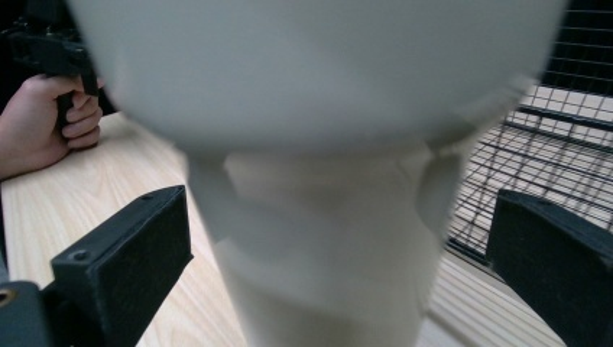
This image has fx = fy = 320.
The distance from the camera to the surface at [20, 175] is 33.0cm.
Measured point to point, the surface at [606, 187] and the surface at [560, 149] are 6.1cm apart.
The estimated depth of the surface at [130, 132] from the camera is 40.7cm.
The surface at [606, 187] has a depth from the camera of 24.9cm.
